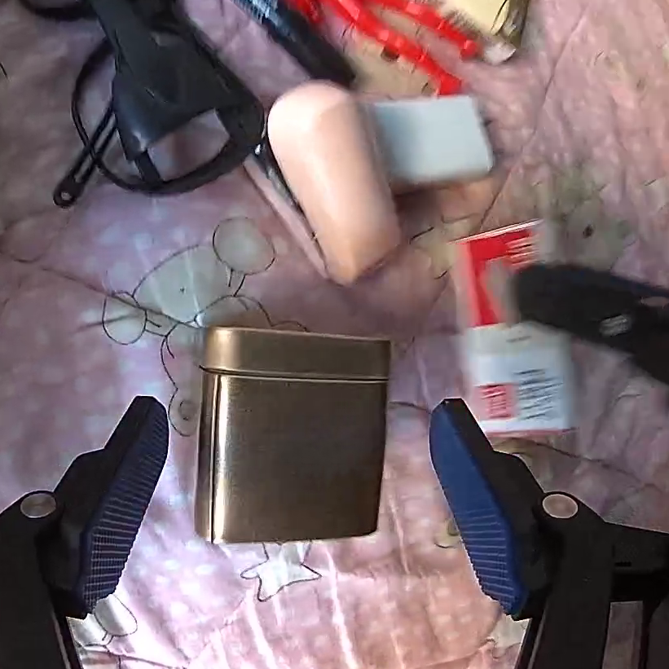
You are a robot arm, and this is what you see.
Query: Could you figure out which of the pink bedspread at (52, 293) and the white charger at (432, 134) is farther away?
Result: the white charger
Query: Could you figure out which of the brass tin at (292, 432) and the pink case at (339, 178) is farther away?
Result: the pink case
Query: narrower than 0.03m, the brass tin at (292, 432)? Yes or no?
Result: no
